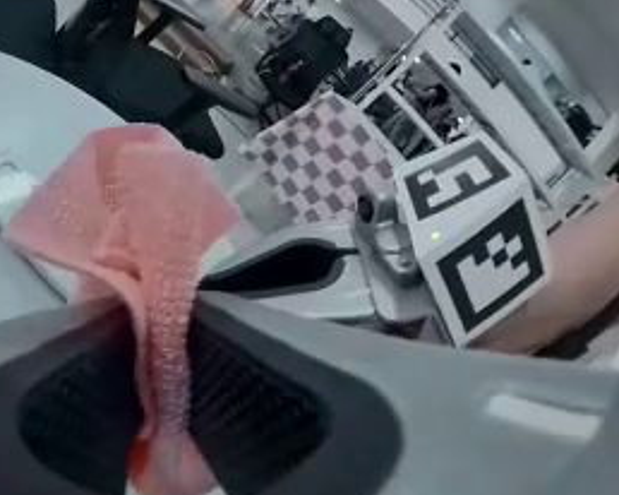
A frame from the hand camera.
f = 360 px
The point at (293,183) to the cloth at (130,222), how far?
Roughly 170.8 cm.
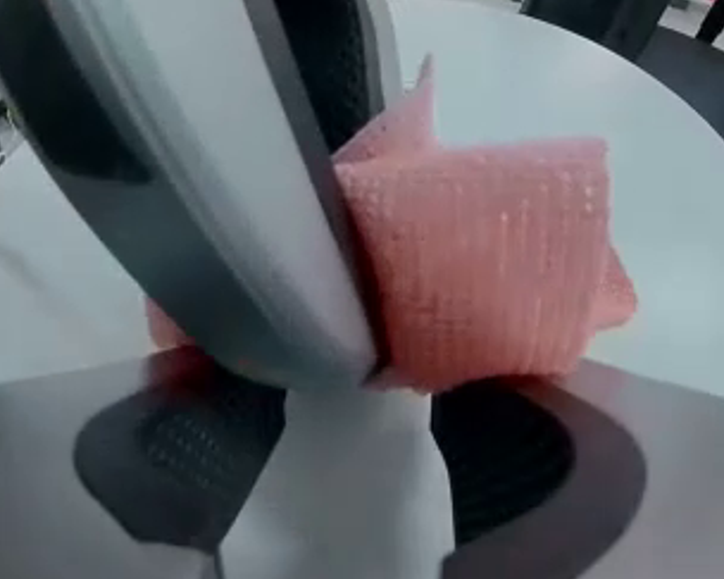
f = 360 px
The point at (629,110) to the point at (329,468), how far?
Roughly 24.5 cm.
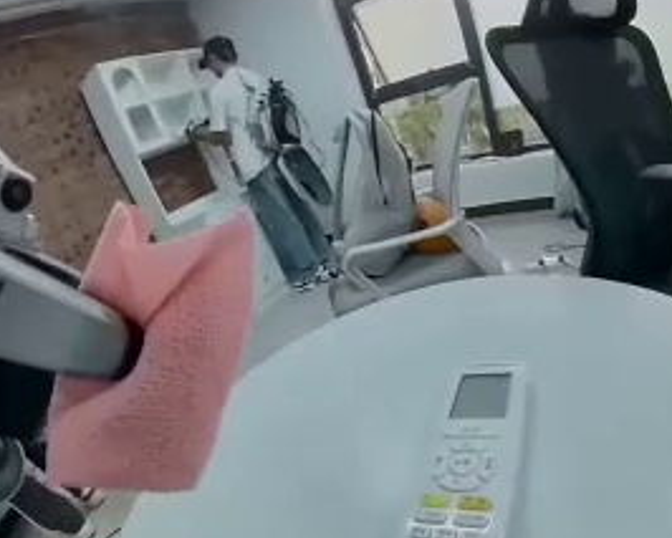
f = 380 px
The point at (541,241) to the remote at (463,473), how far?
Roughly 228.0 cm.
